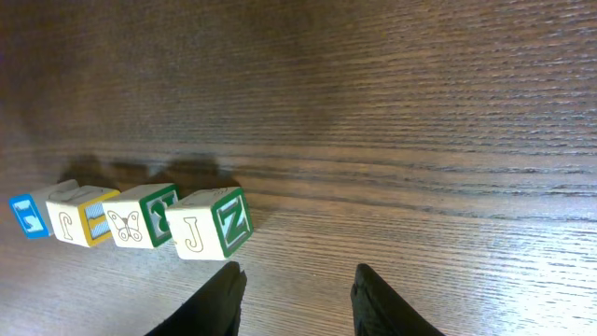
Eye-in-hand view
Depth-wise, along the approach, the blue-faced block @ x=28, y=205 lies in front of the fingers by 9.8 cm.
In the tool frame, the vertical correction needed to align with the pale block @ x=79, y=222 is 3.6 cm down.
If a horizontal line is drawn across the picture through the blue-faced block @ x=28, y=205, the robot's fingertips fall below it.
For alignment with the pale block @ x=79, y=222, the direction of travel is left.
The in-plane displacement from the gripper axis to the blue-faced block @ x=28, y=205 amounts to 17.9 cm left and 3.5 cm down.
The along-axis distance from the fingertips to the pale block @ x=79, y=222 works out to 8.0 cm.
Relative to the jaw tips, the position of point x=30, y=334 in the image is lower.
